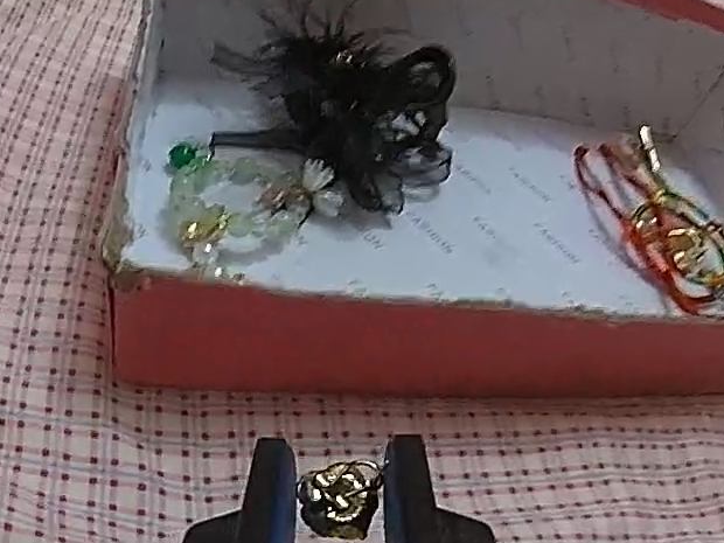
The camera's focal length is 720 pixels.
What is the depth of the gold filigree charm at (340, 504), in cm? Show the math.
Real size ≈ 1.4 cm
Edge pixels: (340, 461), (340, 540)
Size in the image = 540 - 461 = 79 px
Distance = focal length * real size / size in the image = 720 * 1.4 / 79 = 12.8 cm
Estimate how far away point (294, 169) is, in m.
0.251
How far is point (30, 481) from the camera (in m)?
0.158
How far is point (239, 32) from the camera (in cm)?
27.1
